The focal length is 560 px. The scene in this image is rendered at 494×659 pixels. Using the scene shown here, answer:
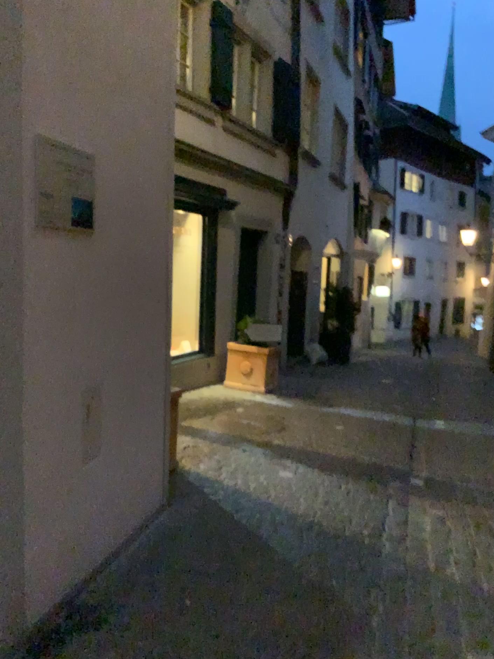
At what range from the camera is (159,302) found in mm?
2729

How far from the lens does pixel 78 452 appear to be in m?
2.20

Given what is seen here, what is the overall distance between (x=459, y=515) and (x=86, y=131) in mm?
2853

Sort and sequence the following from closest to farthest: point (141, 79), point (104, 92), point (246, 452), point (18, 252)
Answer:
point (18, 252), point (104, 92), point (141, 79), point (246, 452)

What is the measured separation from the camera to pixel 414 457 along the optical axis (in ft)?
14.2

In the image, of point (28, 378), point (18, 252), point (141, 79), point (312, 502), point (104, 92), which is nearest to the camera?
point (18, 252)

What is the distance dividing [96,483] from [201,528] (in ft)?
2.47

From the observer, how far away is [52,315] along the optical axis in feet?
6.42

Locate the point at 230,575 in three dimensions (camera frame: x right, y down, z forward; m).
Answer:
(-0.07, 1.06, 2.45)

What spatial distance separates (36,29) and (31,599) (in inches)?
74.5

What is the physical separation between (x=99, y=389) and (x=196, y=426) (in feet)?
8.10

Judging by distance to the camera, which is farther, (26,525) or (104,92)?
(104,92)

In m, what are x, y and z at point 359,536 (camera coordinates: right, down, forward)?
(0.58, 1.07, 2.95)

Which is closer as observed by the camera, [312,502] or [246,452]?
[312,502]

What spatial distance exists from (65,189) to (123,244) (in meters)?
0.54

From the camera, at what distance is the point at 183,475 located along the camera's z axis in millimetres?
3615

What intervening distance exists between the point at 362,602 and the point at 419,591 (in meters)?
0.30

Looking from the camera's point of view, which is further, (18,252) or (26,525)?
(26,525)

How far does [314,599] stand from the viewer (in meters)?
2.32

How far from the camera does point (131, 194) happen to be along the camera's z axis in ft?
8.33

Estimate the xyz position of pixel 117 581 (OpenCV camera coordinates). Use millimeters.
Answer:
(-530, 1032, 2330)

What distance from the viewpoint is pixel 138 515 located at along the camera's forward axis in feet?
9.22

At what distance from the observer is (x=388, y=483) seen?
3776mm
